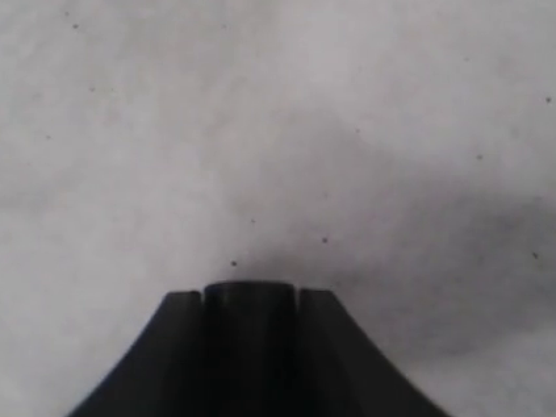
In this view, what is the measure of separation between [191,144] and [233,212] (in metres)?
0.019

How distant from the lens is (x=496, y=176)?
15.4cm

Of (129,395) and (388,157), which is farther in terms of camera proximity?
(388,157)

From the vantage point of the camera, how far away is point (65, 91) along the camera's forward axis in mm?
150

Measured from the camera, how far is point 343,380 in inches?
3.42

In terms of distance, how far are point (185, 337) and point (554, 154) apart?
10.1 centimetres

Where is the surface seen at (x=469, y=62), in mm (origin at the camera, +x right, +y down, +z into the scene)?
(45, -34, 152)

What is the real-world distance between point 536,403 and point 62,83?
0.435 feet

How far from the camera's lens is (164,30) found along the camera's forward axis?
150mm

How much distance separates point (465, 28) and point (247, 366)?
93 mm

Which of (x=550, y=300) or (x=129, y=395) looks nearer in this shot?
(x=129, y=395)

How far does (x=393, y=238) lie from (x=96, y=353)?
7.5cm

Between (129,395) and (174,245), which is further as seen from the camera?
(174,245)

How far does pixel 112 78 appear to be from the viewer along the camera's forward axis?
0.151 meters

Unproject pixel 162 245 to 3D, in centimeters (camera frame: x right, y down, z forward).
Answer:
(-2.7, 0.9, 15.3)

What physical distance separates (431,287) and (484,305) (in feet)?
0.041

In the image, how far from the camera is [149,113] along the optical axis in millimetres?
151

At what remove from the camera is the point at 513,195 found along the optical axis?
6.07 inches

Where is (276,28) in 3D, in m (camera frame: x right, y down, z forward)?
(0.000, -0.043, 0.151)

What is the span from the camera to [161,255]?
153mm

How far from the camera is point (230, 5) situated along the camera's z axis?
5.92 inches
